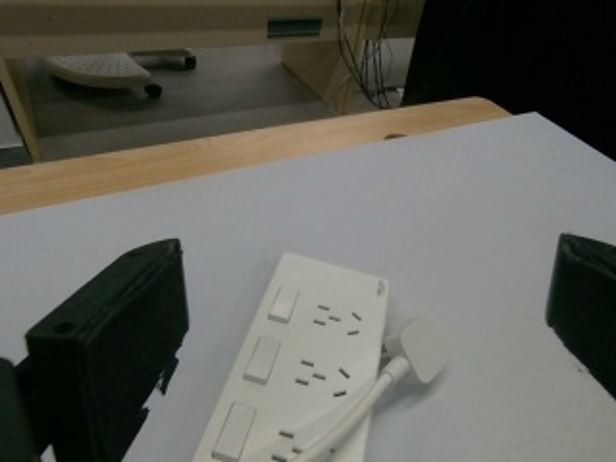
(1) Given the spot at (158, 420) and the spot at (330, 197), return the one farther from the camera.
Solution: spot at (330, 197)
(2) Estimate the camera's range to the strip at (310, 370). [centimeters]
Solution: 25.3
(3) Tell me the distance from the camera to the spot at (588, 391). [centimeters]
Solution: 29.2
(4) Does the spot at (613, 216) appear closer to the camera than the spot at (303, 114) in this picture?
Solution: Yep
(5) From the camera's point of view, is the spot at (72, 156) more than 300 centimeters away?
Solution: Nope
(6) How much distance separates the camera from the spot at (280, 153) (centimeters)?
Solution: 50.4
